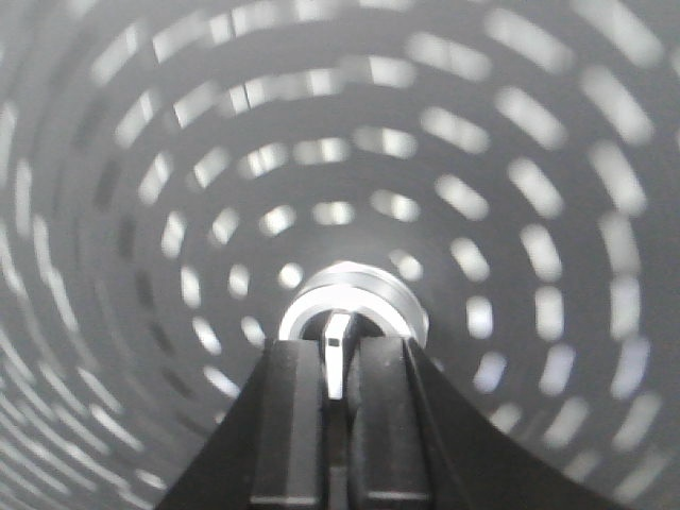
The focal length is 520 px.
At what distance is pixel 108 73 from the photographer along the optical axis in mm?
130

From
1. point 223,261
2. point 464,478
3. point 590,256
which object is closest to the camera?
point 464,478

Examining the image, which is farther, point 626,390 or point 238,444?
point 626,390

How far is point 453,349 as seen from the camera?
141 millimetres

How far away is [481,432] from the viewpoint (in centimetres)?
7.7

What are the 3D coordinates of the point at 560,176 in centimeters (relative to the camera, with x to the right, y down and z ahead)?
(5.0, -1.4, 11.9)

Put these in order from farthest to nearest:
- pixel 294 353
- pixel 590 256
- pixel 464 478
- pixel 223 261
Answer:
pixel 223 261, pixel 590 256, pixel 294 353, pixel 464 478

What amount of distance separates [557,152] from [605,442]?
0.079 metres

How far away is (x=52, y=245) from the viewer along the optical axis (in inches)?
5.87

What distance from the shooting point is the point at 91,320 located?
0.514 ft

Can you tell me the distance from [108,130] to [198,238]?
35mm

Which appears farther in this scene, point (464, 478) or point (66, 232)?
point (66, 232)

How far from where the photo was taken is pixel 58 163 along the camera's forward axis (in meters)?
0.140

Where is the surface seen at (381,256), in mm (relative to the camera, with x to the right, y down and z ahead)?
(11, 5, 139)

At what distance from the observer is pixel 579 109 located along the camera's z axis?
0.369 ft

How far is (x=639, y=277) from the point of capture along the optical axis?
12.2 centimetres

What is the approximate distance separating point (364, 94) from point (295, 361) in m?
0.062

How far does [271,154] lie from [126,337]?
0.073m

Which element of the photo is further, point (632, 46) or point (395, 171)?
point (395, 171)

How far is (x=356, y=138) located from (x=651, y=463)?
0.366 feet

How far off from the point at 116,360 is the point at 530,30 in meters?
0.143

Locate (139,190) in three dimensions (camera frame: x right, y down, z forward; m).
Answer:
(-0.053, -0.013, 0.140)

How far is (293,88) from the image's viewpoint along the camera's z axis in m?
0.125
